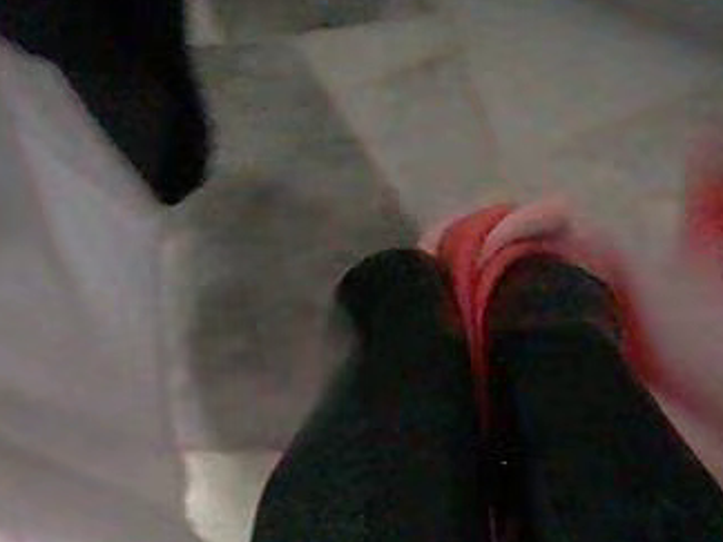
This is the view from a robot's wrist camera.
Question: What's the spatial distance between the point at (14, 166) and the point at (563, 302)? Answer in mm. Leave out the unit.
Answer: 476

Question: Please report the distance between the lens and the point at (14, 166). Answer in mm. Leave out the unit.
Answer: 503

Question: i need the depth for the point at (32, 534)
Answer in mm. Leave out the unit.
Answer: 450

Question: The point at (264, 61) and the point at (563, 302): which is further from the camera?
Answer: point at (264, 61)

Question: Which is further into the scene, the point at (68, 168) or the point at (550, 271)?
Answer: point at (68, 168)

Question: In this image, is the point at (474, 438) over 90 mm away from the camera? Answer yes or no.
Answer: no

Question: In the actual world, the point at (68, 168) is how far from the point at (474, 438)? Answer in mm. Leave out the unit.
Answer: 505

